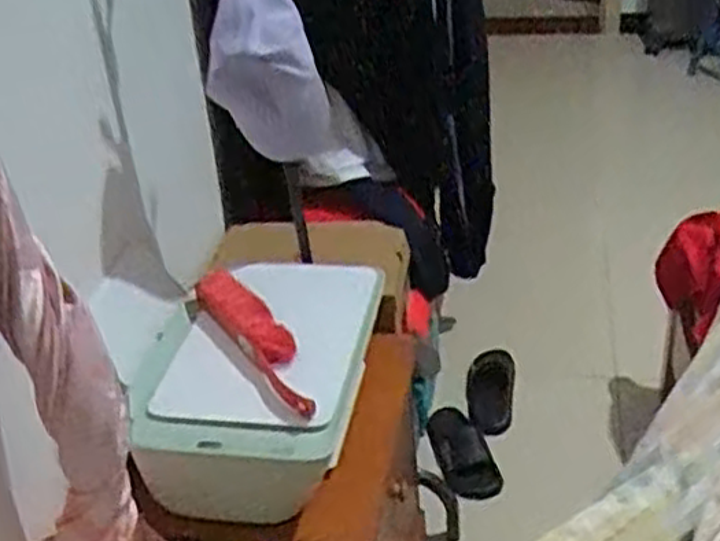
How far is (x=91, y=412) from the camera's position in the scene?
104.3 centimetres

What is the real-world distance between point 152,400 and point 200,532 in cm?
18.0

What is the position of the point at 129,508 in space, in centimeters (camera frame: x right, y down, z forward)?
(-27.6, 28.5, 110.7)

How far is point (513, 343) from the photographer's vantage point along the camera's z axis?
2109 millimetres

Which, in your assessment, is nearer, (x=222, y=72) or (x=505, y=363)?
(x=222, y=72)

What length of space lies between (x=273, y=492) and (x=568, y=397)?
1.010 m

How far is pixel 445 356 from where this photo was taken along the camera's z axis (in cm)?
199.5

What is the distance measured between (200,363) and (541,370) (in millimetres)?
1067

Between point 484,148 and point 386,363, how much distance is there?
591 mm

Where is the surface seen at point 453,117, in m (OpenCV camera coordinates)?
(0.180, -0.295, 1.742)

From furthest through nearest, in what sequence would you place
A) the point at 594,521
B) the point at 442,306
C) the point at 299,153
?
the point at 442,306 > the point at 299,153 > the point at 594,521

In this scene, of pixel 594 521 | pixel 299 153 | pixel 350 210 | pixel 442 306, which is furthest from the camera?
pixel 442 306

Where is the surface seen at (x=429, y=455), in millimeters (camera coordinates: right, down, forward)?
(147, 386, 1905)

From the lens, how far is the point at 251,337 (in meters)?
1.276

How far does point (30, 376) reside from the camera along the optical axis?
1.015m

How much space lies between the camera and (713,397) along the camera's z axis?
3.929 feet

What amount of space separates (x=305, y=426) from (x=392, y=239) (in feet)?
1.753

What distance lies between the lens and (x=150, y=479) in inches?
44.60

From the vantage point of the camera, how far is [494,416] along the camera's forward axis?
76.76 inches

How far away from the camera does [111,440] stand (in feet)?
3.474

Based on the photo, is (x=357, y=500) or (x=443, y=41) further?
(x=443, y=41)

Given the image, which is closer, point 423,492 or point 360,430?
point 360,430

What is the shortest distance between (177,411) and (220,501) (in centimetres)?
12.8
